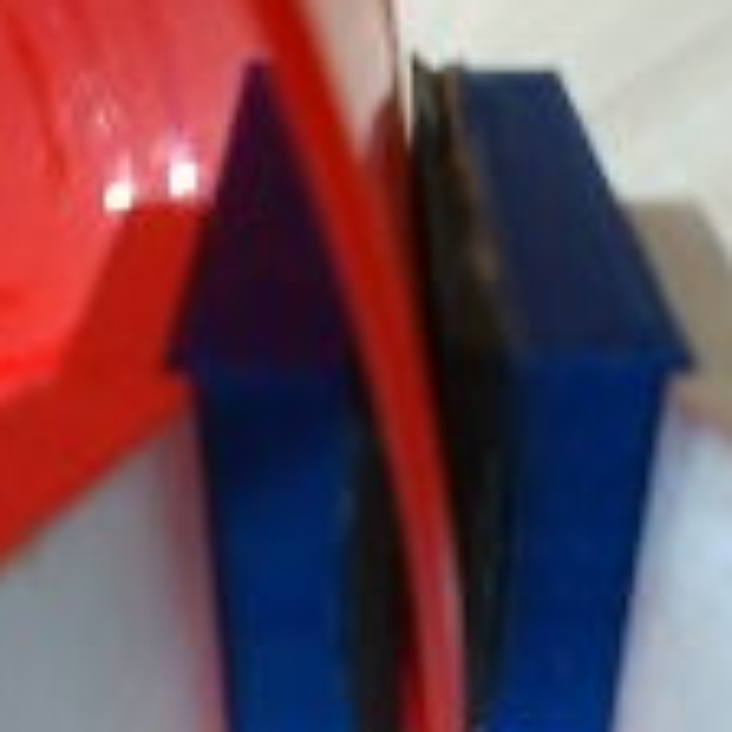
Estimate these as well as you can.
Q: how far away is point (x=584, y=75) from point (x=637, y=166)
(in centimetres) Roughly is fine. Digits only.
A: 2
Q: Work out how far point (x=584, y=75) is from the camera's viewpoint. (in centimetres) Roughly is fine. Digits only.
A: 16
Q: Could you estimate how far point (x=637, y=166) is from the camera (centimetres)? Roughly is fine. Digits only.
A: 17
